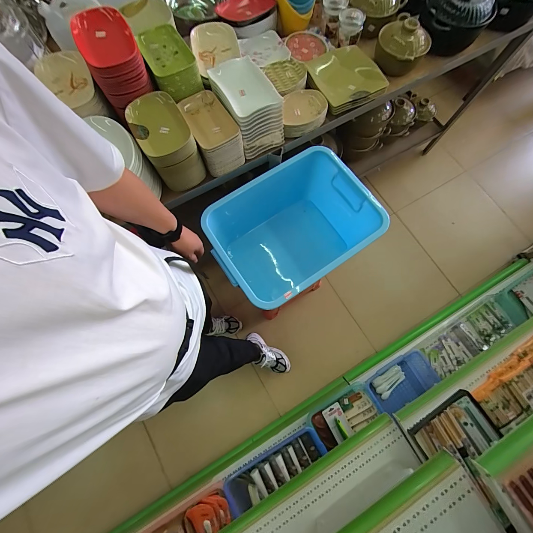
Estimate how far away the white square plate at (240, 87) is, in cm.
71.6
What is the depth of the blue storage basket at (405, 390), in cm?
111.0
